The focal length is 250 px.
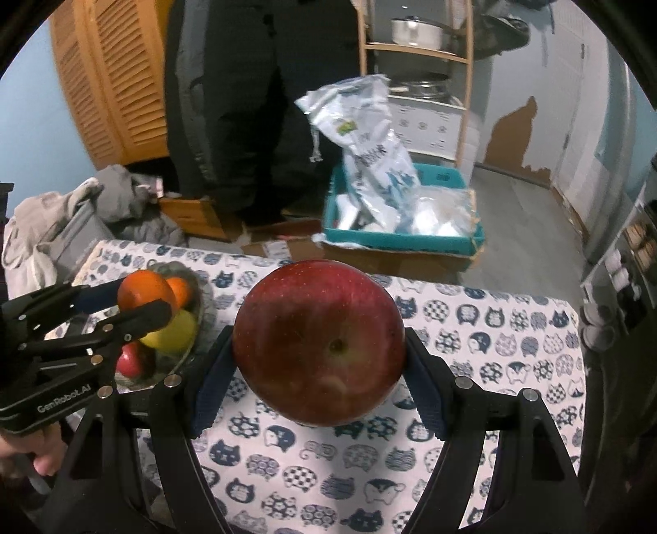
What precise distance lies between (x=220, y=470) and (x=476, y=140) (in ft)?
4.075

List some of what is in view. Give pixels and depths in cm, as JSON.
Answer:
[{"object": "big red apple", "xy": [319, 341], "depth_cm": 8.6}, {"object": "red fruit", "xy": [129, 362], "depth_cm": 28.7}]

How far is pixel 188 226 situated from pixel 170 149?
44.0 cm

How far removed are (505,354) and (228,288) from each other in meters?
0.466

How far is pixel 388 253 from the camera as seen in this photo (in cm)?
51.9

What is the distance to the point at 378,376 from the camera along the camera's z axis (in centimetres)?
8.7

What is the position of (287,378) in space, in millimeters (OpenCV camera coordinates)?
(-11, 41, 85)

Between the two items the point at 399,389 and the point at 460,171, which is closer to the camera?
the point at 399,389

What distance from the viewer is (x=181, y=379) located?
2.92 inches

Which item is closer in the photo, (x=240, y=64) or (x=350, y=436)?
(x=350, y=436)

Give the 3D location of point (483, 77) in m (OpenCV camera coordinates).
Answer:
(0.619, -0.702, 0.589)

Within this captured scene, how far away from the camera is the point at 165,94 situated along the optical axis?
475 mm

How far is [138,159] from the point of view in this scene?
2.452 ft

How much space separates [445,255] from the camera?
1.633ft

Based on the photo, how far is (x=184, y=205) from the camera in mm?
891

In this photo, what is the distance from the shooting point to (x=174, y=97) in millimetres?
469

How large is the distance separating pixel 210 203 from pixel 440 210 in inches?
29.47

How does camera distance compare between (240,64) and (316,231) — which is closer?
(240,64)
